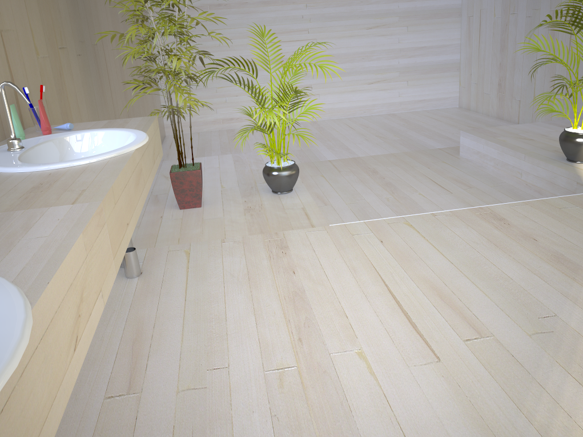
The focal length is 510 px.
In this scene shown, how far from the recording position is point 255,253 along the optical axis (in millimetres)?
2632

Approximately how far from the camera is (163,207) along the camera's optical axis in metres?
3.44

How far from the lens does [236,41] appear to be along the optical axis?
23.2ft

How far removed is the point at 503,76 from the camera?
6558 millimetres

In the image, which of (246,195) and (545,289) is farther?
(246,195)

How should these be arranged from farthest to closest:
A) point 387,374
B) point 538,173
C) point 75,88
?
1. point 538,173
2. point 75,88
3. point 387,374

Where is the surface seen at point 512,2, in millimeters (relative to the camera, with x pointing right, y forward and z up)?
(2750, 6138, 2686)

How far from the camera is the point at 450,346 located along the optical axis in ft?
5.89

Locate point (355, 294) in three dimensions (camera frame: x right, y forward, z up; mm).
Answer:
(272, 2170, -323)

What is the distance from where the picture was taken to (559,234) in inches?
102

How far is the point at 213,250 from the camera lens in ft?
8.89

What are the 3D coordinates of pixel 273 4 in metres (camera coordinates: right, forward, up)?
(-0.26, 6.97, 3.02)

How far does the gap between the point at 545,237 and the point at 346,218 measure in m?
1.47

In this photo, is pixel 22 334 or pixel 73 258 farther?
pixel 73 258

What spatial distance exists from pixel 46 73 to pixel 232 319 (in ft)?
4.89

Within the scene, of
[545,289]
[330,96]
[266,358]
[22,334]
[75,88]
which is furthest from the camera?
[330,96]

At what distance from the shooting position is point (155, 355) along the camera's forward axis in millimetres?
1866

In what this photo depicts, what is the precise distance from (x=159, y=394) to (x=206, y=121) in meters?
6.12

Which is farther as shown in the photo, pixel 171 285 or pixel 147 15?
pixel 147 15

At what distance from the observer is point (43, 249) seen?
2.76 feet

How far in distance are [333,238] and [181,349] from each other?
112cm

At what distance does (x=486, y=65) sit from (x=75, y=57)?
5.77 metres

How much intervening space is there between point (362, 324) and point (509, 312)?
22.2 inches
